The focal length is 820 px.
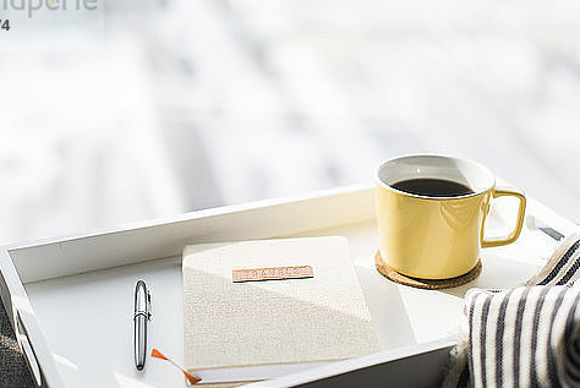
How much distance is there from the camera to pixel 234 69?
2069 millimetres

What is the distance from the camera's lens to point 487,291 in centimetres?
70

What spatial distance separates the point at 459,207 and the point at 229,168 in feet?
3.00

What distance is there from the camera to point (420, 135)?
5.84 ft

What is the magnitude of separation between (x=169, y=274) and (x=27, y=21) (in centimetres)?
161

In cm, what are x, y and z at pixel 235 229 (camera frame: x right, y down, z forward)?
(-6, 4, 85)

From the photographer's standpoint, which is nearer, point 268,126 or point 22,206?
point 22,206

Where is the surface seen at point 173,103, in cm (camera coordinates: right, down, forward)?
(-27, -21, 190)

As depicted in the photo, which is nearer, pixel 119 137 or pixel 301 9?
pixel 119 137

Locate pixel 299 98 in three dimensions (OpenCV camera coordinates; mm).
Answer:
(22, -225, 1943)

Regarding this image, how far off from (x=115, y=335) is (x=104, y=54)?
60.4 inches

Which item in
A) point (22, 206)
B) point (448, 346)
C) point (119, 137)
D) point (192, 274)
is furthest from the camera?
point (119, 137)

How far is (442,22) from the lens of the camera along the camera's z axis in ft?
7.84

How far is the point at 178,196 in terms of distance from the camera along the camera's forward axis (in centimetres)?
151

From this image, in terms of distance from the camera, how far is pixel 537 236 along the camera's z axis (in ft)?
2.87

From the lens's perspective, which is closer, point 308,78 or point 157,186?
point 157,186

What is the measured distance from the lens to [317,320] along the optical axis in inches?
27.6

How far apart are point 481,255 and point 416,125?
1.00 m

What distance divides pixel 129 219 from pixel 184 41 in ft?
2.97

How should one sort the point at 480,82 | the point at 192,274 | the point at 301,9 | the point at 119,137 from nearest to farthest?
the point at 192,274, the point at 119,137, the point at 480,82, the point at 301,9

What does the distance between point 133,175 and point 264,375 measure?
98 cm

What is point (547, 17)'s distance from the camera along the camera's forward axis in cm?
245

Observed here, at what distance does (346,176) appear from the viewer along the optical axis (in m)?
1.63
